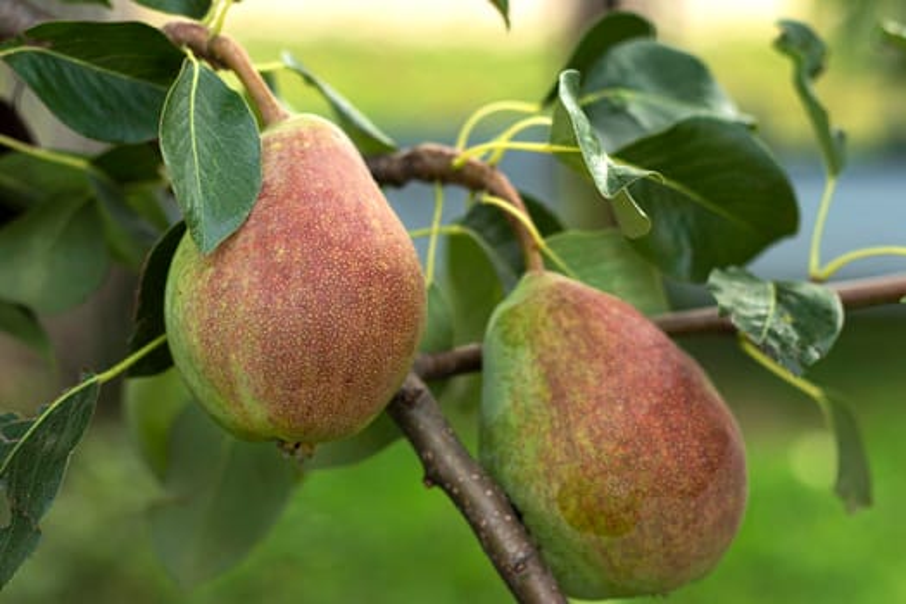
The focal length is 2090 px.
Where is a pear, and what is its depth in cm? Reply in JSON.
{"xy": [299, 297], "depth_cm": 57.6}
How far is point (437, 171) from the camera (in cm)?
71.9
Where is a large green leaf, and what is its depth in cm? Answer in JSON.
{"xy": [211, 154], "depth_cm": 59.3}
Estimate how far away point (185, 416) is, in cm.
81.7
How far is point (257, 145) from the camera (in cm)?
60.3
